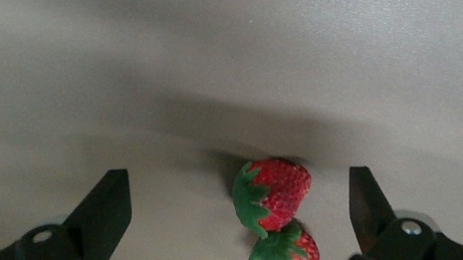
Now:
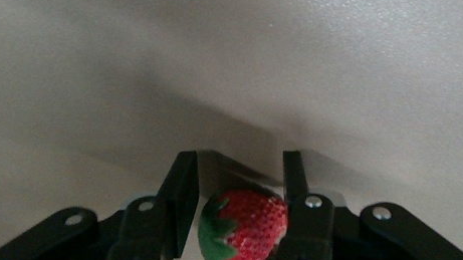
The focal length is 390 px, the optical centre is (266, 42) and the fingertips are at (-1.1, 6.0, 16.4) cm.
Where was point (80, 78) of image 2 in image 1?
[88, 79]
